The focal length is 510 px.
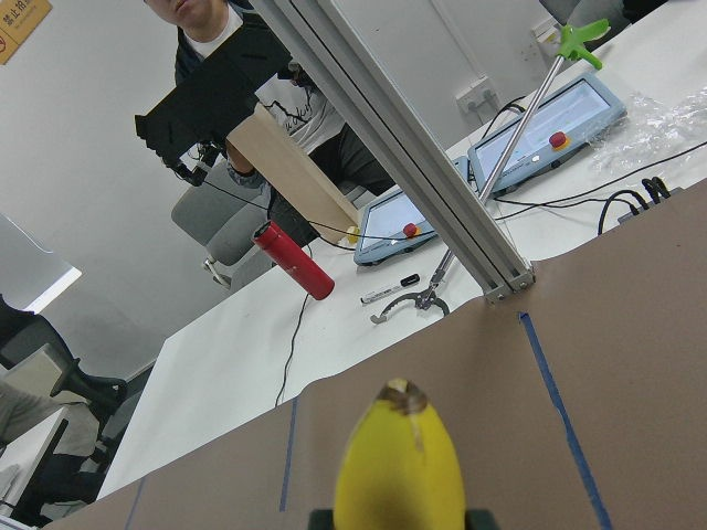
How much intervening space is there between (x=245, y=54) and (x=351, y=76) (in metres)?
0.70

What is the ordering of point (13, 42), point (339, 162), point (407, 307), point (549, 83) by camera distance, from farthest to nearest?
point (13, 42)
point (339, 162)
point (549, 83)
point (407, 307)

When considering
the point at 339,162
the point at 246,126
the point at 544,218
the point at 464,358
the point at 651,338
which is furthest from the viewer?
the point at 339,162

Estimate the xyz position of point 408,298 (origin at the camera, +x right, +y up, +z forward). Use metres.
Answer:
(0.103, -0.068, 0.986)

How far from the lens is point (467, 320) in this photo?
2.308ft

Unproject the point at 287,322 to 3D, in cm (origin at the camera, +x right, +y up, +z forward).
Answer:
(-16.5, -14.7, 125.7)

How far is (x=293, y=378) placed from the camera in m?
1.08

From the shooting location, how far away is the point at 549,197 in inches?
36.60

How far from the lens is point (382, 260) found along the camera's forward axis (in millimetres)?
1158

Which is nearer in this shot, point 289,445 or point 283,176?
point 289,445

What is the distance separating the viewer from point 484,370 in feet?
2.06

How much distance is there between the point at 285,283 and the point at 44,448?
1191 mm

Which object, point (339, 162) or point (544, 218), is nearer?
point (544, 218)

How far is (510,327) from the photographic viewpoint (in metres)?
0.65

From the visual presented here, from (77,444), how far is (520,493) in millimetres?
2567

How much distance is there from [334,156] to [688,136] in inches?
42.13

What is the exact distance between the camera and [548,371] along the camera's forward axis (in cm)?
56.8

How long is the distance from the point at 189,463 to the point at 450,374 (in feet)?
1.79

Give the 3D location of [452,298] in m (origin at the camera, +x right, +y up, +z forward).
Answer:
(0.174, -0.063, 0.913)

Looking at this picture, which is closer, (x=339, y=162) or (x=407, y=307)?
(x=407, y=307)

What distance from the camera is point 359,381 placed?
2.518ft

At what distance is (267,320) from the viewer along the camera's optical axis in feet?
4.39

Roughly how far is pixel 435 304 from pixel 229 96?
0.67m
